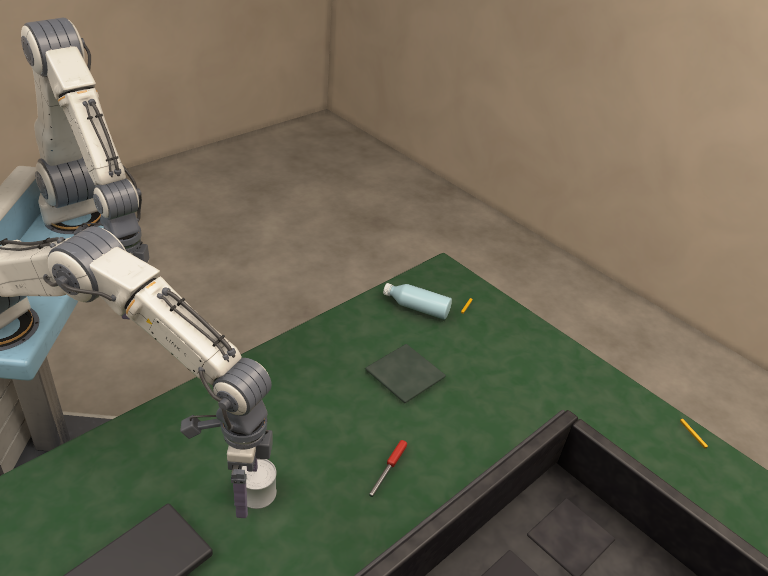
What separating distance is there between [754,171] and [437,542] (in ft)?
6.934

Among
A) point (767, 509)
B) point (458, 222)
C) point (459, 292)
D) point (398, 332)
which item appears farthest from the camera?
point (458, 222)

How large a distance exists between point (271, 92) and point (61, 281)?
10.702ft

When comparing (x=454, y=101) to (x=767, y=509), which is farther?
(x=454, y=101)

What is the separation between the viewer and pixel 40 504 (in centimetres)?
136.5

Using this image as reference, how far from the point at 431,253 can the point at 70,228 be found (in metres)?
2.008

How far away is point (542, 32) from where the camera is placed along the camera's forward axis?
122.43 inches

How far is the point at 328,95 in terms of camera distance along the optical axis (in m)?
4.386

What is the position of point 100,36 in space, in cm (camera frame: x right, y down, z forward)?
(-128.5, -114.0, 324.3)

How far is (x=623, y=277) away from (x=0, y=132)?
2.866 meters

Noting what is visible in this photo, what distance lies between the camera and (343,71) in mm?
4195

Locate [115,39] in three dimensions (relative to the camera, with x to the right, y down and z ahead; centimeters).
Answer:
(-123.7, -114.5, 329.8)

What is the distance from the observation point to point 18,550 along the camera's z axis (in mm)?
1290

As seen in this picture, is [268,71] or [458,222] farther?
[268,71]

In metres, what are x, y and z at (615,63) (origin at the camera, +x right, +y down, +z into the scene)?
(0.942, -0.914, 2.913)

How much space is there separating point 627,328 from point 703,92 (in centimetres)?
99.3

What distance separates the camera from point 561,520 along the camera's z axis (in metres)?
1.401

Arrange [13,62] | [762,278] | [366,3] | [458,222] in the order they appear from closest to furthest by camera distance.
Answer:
1. [762,278]
2. [13,62]
3. [458,222]
4. [366,3]

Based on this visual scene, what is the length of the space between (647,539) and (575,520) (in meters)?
0.142

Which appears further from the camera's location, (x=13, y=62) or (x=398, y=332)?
(x=13, y=62)

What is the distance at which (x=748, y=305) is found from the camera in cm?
288.3

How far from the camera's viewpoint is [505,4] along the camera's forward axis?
319.5 centimetres

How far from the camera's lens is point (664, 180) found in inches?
116.06
